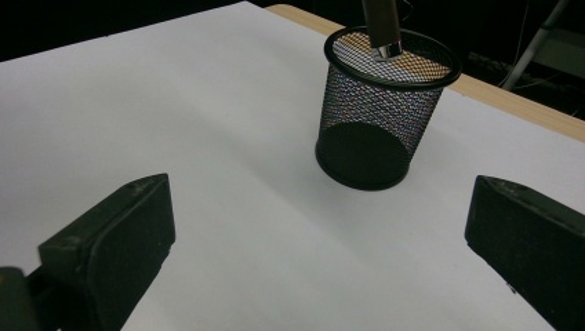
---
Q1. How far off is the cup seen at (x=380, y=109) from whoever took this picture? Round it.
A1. approx. 0.19 m

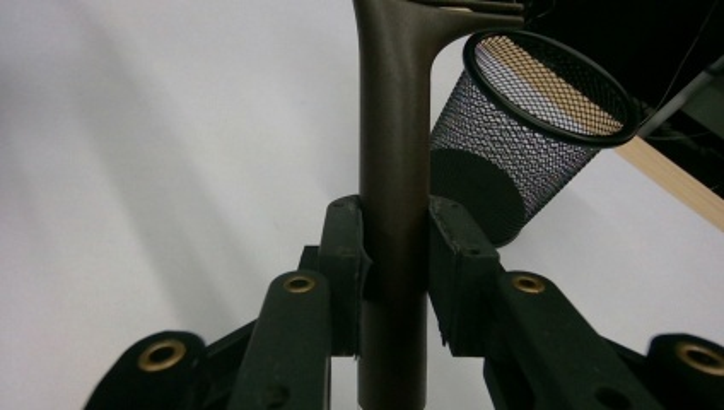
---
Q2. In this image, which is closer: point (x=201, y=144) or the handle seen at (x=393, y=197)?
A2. the handle seen at (x=393, y=197)

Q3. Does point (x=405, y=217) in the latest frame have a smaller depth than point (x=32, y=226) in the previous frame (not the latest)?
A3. yes

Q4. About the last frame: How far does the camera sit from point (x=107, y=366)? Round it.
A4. approx. 0.15 m

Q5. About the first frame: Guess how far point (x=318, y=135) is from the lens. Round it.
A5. approx. 0.29 m

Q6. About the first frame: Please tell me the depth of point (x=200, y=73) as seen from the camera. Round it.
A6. approx. 0.36 m

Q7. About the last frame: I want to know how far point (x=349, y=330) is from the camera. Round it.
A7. approx. 0.07 m

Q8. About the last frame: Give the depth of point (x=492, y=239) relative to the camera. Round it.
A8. approx. 0.23 m

